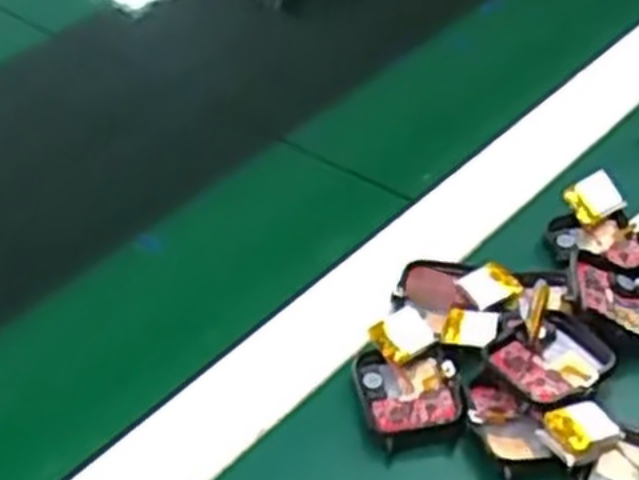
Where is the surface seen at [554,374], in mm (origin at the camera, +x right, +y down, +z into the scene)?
(87, 50, 378)

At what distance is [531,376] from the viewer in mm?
377

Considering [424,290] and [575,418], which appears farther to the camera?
[424,290]

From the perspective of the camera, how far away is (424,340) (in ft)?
1.32

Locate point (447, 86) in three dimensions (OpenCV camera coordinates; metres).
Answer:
(0.080, -0.097, 0.633)

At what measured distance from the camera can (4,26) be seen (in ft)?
2.24

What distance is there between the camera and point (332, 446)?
383 millimetres

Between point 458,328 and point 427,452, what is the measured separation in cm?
5.2

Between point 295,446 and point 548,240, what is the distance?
6.10 inches

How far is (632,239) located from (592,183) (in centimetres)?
3.1

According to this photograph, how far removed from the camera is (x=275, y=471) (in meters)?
0.37

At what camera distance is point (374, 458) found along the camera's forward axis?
37.9 centimetres

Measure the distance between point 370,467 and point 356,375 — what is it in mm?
38

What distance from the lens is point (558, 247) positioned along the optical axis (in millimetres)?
450

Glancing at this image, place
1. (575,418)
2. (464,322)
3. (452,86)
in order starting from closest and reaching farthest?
(575,418) → (464,322) → (452,86)

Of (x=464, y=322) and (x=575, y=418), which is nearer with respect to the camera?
(x=575, y=418)

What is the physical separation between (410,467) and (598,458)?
67mm

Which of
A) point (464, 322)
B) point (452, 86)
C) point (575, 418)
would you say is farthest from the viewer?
point (452, 86)

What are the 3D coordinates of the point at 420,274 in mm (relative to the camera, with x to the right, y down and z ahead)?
(44, 15, 437)

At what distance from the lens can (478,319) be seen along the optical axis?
40.6 cm

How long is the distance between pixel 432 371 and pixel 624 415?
0.07 m

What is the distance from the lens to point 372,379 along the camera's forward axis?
39.4 centimetres
